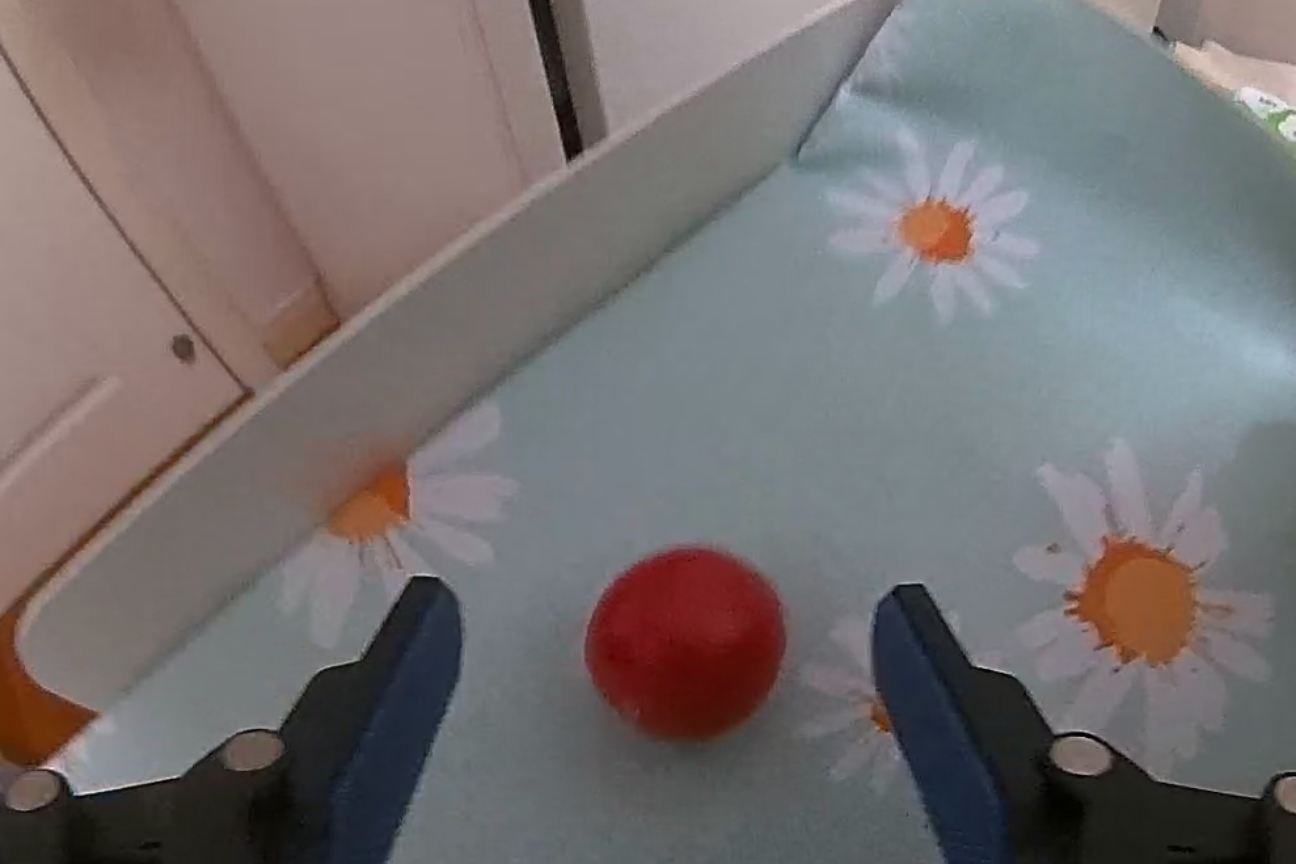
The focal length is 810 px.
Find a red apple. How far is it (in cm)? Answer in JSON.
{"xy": [684, 658], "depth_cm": 11.4}
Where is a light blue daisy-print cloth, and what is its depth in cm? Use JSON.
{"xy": [940, 400], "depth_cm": 16.3}
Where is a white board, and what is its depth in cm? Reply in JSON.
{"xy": [468, 321], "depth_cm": 15.7}
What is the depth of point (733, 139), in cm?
18.4
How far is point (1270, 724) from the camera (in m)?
0.11
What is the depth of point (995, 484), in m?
0.15
